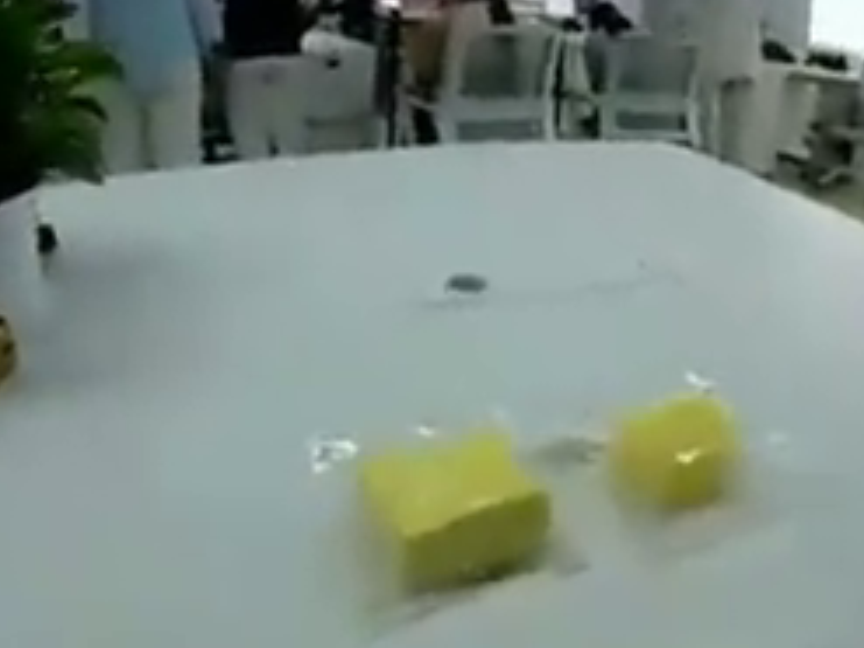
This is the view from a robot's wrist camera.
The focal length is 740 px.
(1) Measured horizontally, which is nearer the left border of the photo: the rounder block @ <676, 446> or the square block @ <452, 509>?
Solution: The square block
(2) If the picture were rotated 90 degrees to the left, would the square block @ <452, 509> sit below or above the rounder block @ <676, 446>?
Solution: Below
